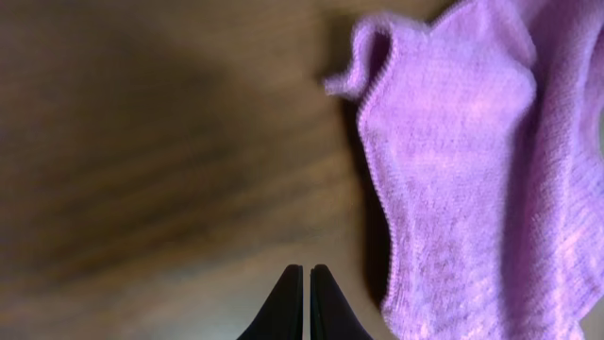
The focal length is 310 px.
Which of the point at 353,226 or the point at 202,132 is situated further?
the point at 353,226

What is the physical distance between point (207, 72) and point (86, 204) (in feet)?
0.252

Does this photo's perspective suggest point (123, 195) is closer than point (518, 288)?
Yes

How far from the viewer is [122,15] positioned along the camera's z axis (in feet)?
0.443

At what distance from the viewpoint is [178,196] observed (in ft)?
0.439

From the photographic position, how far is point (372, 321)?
0.161m

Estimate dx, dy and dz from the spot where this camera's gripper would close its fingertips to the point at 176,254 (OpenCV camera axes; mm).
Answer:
(-53, 2, 35)

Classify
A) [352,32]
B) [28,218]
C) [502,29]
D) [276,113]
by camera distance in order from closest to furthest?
[28,218] < [276,113] < [352,32] < [502,29]

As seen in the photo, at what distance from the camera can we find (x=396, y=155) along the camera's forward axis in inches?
6.66

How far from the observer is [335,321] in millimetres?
60

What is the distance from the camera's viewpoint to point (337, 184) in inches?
6.45

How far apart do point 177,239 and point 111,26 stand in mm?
97

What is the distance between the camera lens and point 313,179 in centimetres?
15.9

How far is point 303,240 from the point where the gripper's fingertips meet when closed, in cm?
5.7

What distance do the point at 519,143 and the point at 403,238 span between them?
133 millimetres

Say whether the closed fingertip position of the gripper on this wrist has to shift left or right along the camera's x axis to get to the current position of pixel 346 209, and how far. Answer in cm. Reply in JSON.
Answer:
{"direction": "right", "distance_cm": 2.4}

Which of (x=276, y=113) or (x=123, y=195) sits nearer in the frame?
(x=123, y=195)

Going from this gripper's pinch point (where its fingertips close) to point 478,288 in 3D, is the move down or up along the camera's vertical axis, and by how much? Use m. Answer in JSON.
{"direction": "down", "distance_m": 0.039}

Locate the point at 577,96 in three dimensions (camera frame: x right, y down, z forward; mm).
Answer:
(183, -49, 203)

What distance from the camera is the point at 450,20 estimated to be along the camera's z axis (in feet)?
0.685

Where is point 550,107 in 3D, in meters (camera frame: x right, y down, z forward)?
(0.168, -0.043, 0.207)

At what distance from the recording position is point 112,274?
0.397 feet

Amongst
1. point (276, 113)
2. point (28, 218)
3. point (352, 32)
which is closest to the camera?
point (28, 218)

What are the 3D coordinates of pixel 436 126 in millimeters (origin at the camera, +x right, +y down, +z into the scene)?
(80, -27, 184)

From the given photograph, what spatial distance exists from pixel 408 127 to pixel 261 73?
0.282ft

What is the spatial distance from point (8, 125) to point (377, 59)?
0.506ft

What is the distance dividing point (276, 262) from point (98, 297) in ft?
0.238
